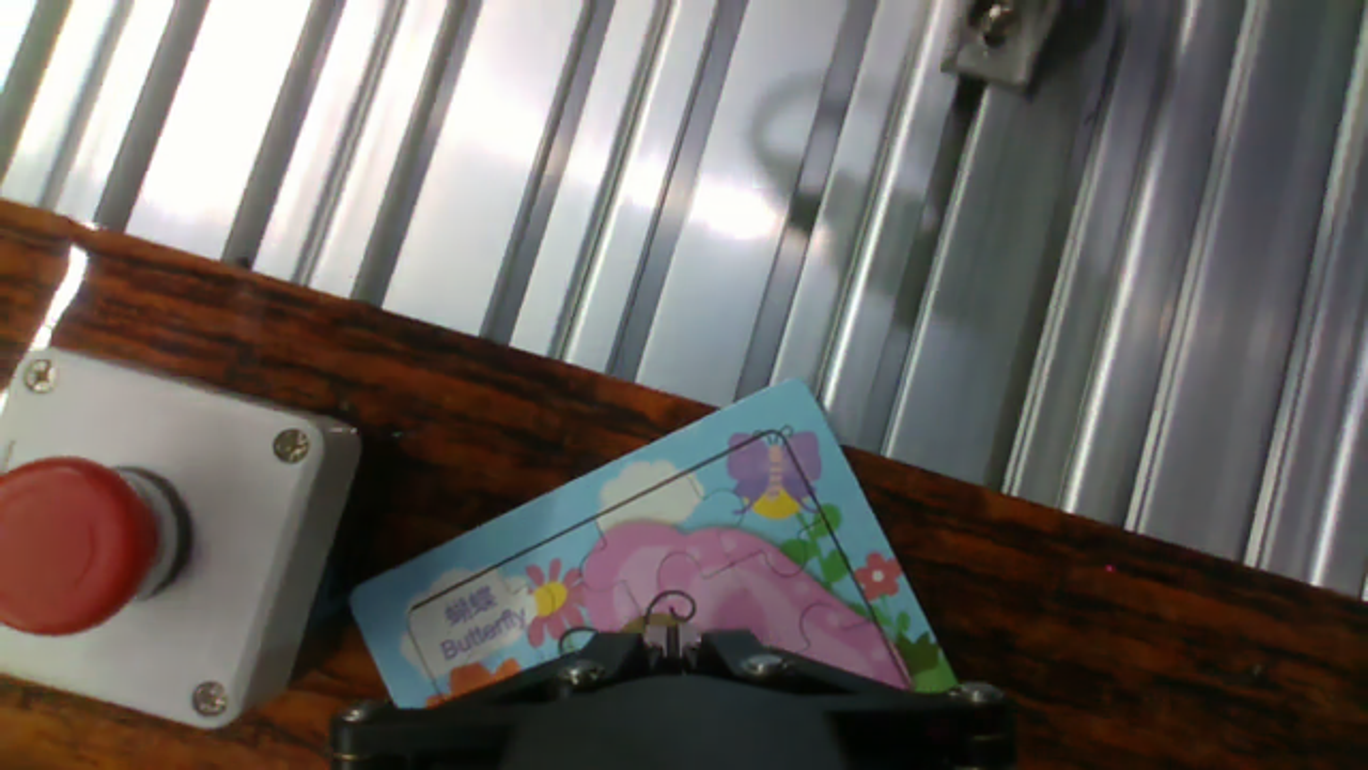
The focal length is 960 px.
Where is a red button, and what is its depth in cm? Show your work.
Pixel: (78, 525)
Opposite edges: (79, 458), (79, 632)
Span in pixels = 632 - 458 = 174 px
True span: about 3.3 cm
Depth = focal length * true span / span in pixels = 960 * 3.3 / 174 = 18.2 cm
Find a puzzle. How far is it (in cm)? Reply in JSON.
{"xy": [714, 533], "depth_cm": 28.3}
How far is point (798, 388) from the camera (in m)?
0.289
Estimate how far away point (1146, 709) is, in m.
0.289
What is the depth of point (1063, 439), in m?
0.297
